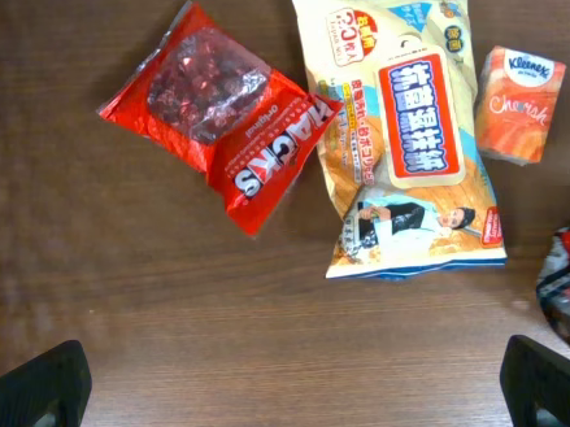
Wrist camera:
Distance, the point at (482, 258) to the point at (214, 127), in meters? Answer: 0.209m
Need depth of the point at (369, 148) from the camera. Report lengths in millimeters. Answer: 293mm
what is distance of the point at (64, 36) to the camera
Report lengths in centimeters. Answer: 34.2cm
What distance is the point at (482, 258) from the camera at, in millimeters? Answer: 283mm
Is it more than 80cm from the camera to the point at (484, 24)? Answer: Nope
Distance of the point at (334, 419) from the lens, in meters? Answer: 0.333m
